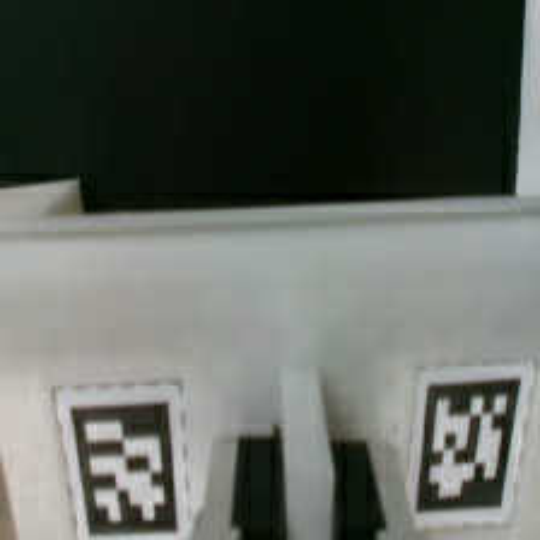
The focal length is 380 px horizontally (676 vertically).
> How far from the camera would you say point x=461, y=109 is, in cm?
14.5
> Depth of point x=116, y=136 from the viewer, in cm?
13.2
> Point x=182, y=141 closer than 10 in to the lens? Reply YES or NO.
YES.
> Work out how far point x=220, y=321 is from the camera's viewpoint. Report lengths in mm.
104
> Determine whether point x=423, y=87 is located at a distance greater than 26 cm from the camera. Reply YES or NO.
NO.
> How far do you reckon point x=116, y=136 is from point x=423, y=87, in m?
0.111
